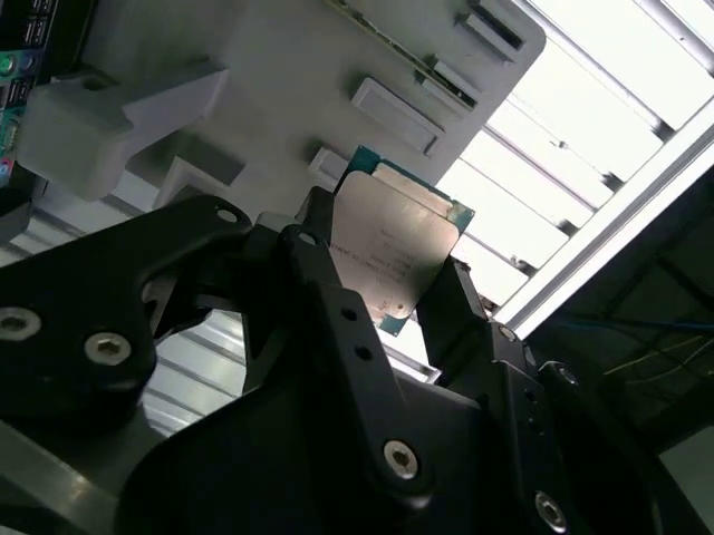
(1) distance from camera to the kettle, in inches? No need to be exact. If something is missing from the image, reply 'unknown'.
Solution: unknown
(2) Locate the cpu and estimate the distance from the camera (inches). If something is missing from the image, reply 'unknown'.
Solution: (397, 240), 6 inches
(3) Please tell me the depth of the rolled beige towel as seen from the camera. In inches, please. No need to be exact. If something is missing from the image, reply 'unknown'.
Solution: unknown
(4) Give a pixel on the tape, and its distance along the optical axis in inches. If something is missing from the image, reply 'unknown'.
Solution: unknown
